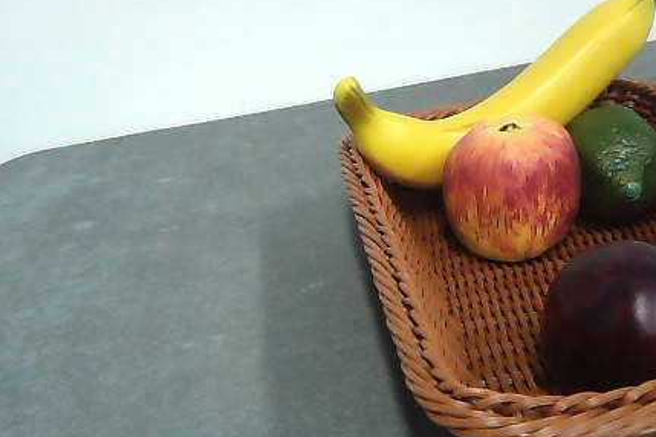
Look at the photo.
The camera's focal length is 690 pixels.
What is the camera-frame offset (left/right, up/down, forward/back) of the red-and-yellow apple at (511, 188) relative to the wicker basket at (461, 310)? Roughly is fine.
0.02 meters right, 0.06 meters up, 0.01 meters back

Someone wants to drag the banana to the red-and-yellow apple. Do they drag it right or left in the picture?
right

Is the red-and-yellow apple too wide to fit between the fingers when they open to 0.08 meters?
no

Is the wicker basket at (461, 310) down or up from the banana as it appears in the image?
down

